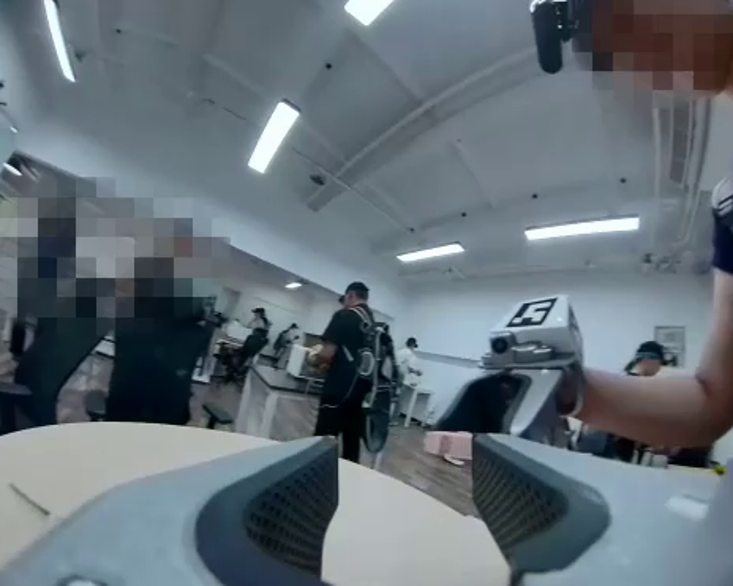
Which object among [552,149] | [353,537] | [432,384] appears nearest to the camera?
[353,537]

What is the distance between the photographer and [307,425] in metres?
2.842

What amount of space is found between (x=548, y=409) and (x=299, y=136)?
3901mm

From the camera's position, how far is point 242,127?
10.034 feet

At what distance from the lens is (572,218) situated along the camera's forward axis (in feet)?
7.950

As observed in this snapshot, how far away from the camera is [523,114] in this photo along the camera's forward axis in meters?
1.741

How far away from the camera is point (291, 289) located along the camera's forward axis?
547.9 cm

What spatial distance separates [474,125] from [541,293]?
112.26 inches

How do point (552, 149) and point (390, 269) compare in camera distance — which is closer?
point (552, 149)

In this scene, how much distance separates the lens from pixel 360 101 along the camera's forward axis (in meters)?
2.378

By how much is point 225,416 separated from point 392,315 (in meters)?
4.589

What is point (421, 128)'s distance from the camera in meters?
2.393

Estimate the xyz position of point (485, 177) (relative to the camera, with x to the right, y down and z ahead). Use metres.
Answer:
(1.428, -1.489, 2.633)

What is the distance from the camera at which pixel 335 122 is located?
274.1 cm

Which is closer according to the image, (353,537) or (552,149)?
(353,537)

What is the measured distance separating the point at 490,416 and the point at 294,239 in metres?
4.406

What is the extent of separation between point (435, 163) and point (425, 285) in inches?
117.71

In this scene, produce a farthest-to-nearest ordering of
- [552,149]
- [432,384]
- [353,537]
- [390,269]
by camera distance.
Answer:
[390,269], [432,384], [552,149], [353,537]

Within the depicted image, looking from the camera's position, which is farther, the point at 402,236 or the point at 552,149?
the point at 402,236

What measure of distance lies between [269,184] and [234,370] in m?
3.148

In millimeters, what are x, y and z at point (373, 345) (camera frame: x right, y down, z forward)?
(43, 353, 1597)

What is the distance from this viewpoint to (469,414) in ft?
0.607

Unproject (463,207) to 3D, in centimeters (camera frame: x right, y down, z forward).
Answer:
(137.5, -128.3, 323.8)
